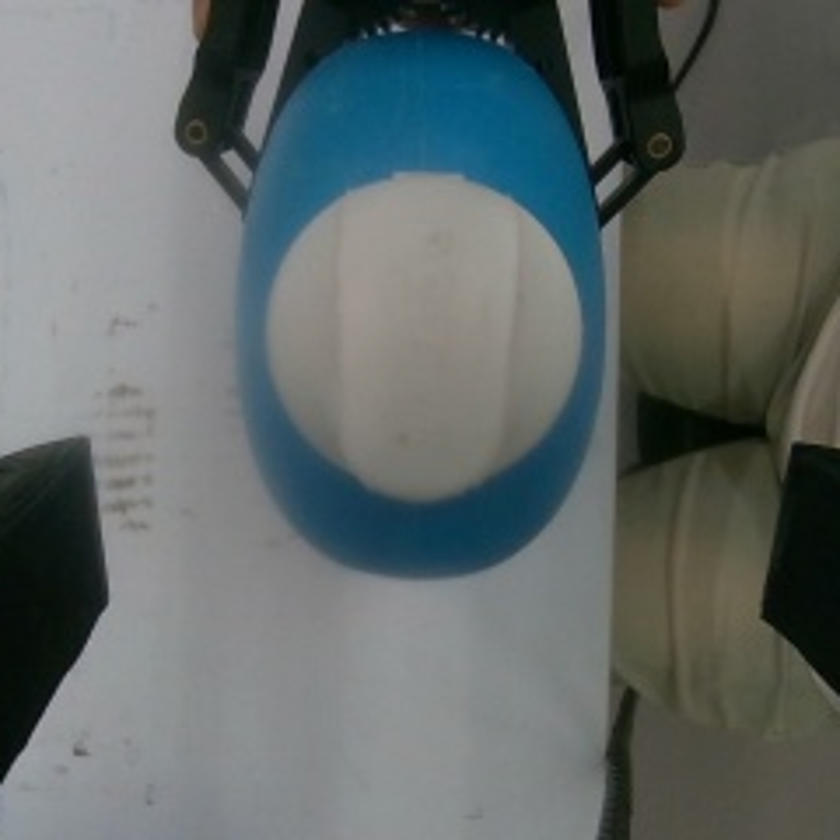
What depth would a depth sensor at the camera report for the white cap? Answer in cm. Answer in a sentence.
I'd estimate 7.7 cm.
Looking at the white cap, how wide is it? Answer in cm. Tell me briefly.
3.4 cm, roughly.
